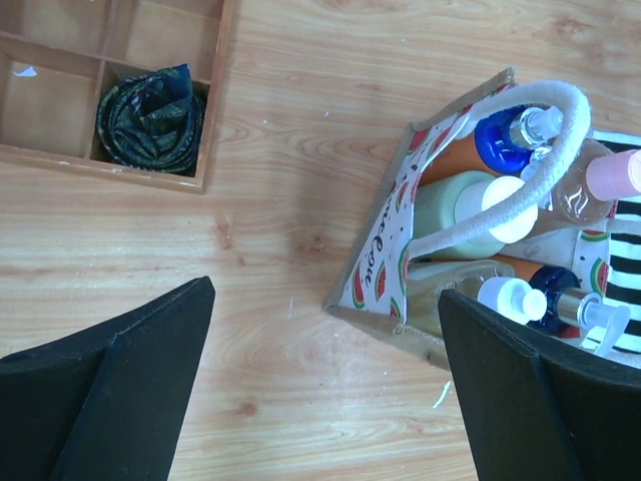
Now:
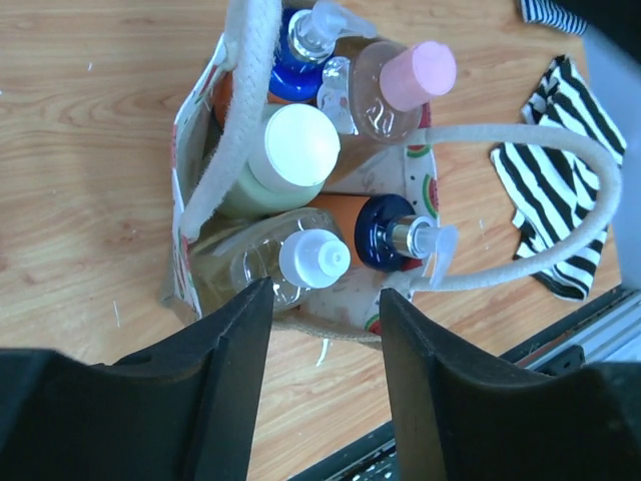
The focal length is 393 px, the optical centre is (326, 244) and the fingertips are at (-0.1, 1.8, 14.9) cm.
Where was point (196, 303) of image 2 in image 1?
[403, 311]
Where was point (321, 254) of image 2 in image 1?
[526, 297]
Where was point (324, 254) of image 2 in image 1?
[529, 298]
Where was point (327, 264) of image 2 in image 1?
[531, 306]
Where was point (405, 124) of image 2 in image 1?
[597, 211]
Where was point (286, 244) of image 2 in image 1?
[488, 284]
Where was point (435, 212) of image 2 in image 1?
[600, 293]
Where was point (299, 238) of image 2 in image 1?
[505, 282]
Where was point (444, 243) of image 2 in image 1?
[616, 319]
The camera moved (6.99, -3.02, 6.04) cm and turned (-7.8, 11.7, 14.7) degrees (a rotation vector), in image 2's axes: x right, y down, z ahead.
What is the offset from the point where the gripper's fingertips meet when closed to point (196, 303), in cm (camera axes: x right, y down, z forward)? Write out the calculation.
In image 1: (403, 311)
Lens distortion: small
With the camera's turn undone = (403, 311) rotated by (7.8, -11.7, -14.7) degrees = (329, 246)
Shift in x = 329 - 196 = 133 px
Pixels from centre = 329 - 326 = 3 px
Depth = (focal length × move right - pixels from centre × move ahead) / shift = (393 × 6.99 - 3 × 6.04) / 133 = (2747.07 - 18.12) / 133 = 2728.95 / 133 = 20.5 cm
Right of the camera = (x - centre x) × depth / focal length = (196 - 326) × 20.5 / 393 = -6.8 cm
Down from the camera = (y - centre y) × depth / focal length = (303 - 244) × 20.5 / 393 = 3.1 cm
Offset = (right, down, depth) - fingertips = (-6.8, 3.1, 20.5) - (-0.1, 1.8, 14.9) = (-6.7, 1.3, 5.6) cm
Would the fingertips close on that exact spot? no
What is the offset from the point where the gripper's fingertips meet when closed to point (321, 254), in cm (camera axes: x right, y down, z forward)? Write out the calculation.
In image 1: (526, 297)
Lens distortion: small
With the camera's turn undone = (526, 297) rotated by (7.8, -11.7, -14.7) degrees = (433, 203)
Shift in x = 433 - 321 = 112 px
Pixels from centre = 433 - 326 = 107 px
Depth = (focal length × move right - pixels from centre × move ahead) / shift = (393 × 6.99 - 107 × 6.04) / 112 = (2747.07 - 646.28) / 112 = 2100.79 / 112 = 18.8 cm
Right of the camera = (x - centre x) × depth / focal length = (321 - 326) × 18.8 / 393 = -0.2 cm
Down from the camera = (y - centre y) × depth / focal length = (254 - 244) × 18.8 / 393 = 0.5 cm
Offset = (right, down, depth) - fingertips = (-0.2, 0.5, 18.8) - (-0.1, 1.8, 14.9) = (-0.1, -1.3, 3.9) cm
Would the fingertips close on that exact spot? no
